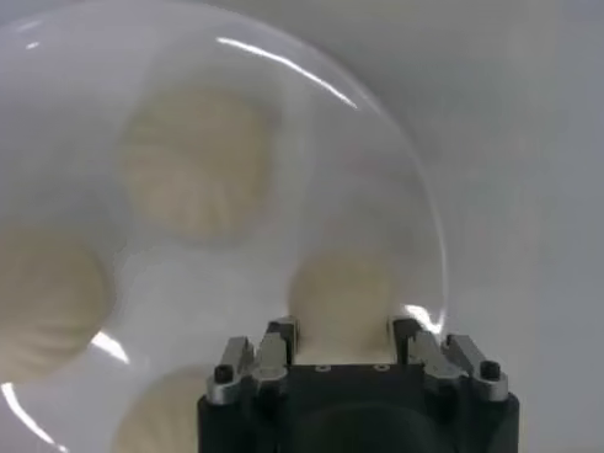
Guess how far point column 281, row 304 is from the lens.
254 mm.
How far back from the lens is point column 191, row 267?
244 mm.
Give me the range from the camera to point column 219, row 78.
233 mm.
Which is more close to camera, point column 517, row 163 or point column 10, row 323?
Point column 10, row 323.
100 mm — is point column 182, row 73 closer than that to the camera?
No.
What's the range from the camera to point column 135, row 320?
240 mm.
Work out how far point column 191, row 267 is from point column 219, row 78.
110 mm.
